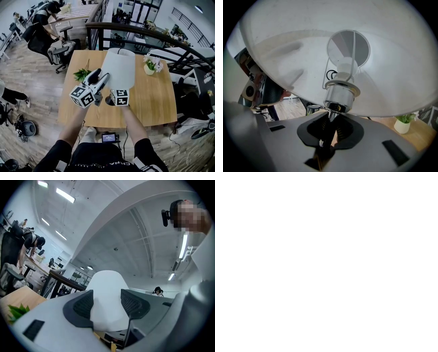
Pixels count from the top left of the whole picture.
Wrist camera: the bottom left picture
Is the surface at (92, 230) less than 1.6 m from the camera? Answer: Yes
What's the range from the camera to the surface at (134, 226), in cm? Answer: The depth is 181.8 cm.
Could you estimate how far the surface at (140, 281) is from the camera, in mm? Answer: Estimated at 5016 mm.
